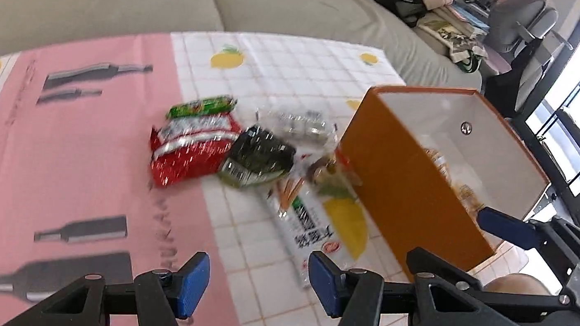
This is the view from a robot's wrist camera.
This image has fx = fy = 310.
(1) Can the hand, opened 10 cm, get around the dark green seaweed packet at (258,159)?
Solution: Yes
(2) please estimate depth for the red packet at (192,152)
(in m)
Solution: 0.322 m
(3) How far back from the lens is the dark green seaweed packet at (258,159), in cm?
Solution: 34.2 cm
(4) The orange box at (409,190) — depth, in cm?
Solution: 29.0 cm
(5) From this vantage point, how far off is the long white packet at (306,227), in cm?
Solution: 31.4 cm
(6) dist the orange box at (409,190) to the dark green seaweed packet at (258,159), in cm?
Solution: 16.8 cm
